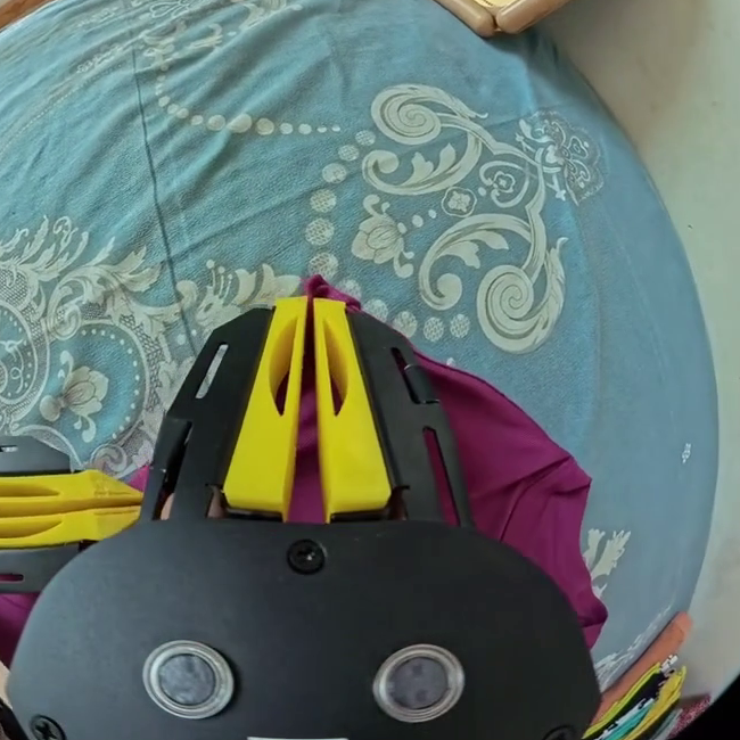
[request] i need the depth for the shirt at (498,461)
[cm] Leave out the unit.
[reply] 18.2
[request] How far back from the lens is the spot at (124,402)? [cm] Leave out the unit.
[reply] 14.4
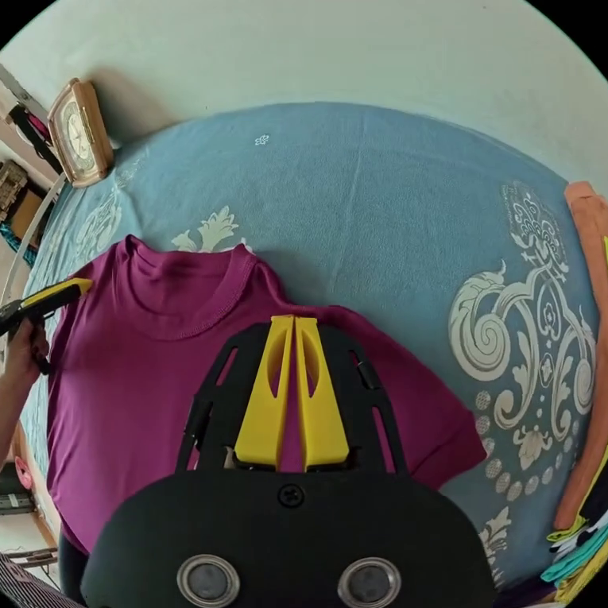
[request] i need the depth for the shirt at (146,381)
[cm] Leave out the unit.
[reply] 18.4
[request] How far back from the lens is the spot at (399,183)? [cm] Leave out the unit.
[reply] 19.7
